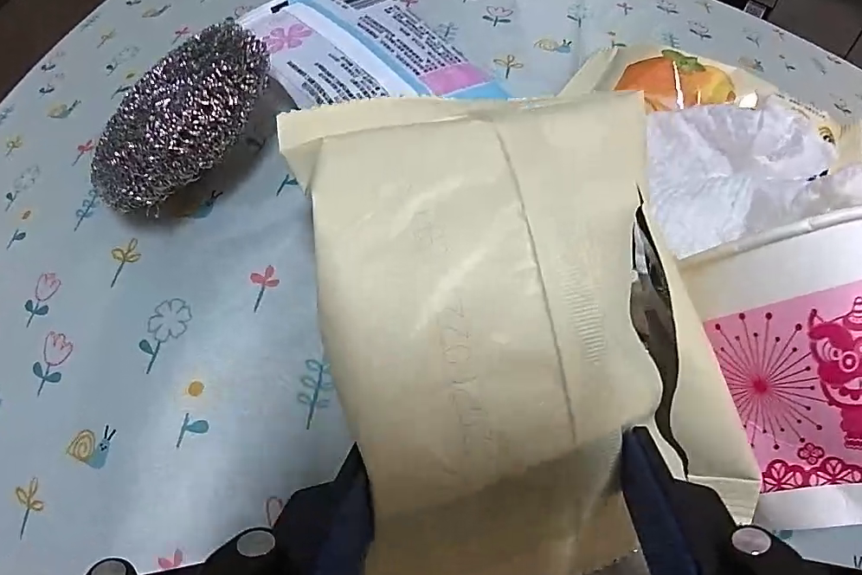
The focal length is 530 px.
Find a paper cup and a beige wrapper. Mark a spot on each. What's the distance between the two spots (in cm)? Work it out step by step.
Paper cup: at (818, 309), depth ≈ 11.6 cm
Beige wrapper: at (491, 367), depth ≈ 10.8 cm
Gap across the image ≈ 8.2 cm
Depth gap = 11.6 - 10.8 = 0.8 cm
Total distance = √(gap across the image² + depth gap²) = √(8.2² + 0.8²) = 8.2 cm
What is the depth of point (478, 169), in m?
0.116
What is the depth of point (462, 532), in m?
0.110
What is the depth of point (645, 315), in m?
0.125
